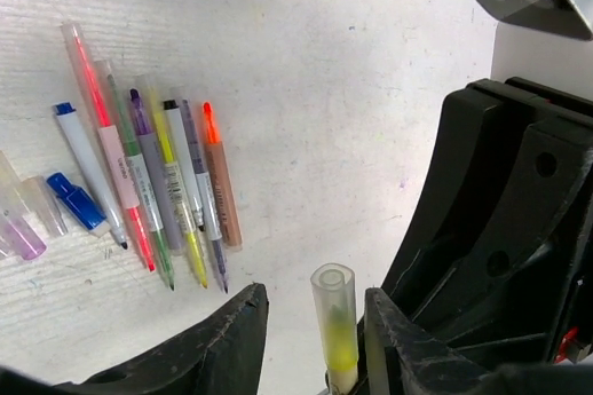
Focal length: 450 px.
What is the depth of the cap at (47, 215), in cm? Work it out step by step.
Physical span ≈ 3.4 cm
Edge pixels: (31, 178), (57, 236)
Span in the image = √((57 - 31)² + (236 - 178)²) = 64 px
Depth = focal length × physical span / span in the image = 450 × 3.4 / 64 = 23.9 cm
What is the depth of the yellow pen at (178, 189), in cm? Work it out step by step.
Physical span ≈ 12.8 cm
Edge pixels: (138, 76), (204, 263)
Span in the image = √((204 - 138)² + (263 - 76)²) = 198 px
Depth = focal length × physical span / span in the image = 450 × 12.8 / 198 = 29.1 cm
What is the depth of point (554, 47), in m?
0.136
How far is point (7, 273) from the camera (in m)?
0.234
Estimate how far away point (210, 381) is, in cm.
8.1
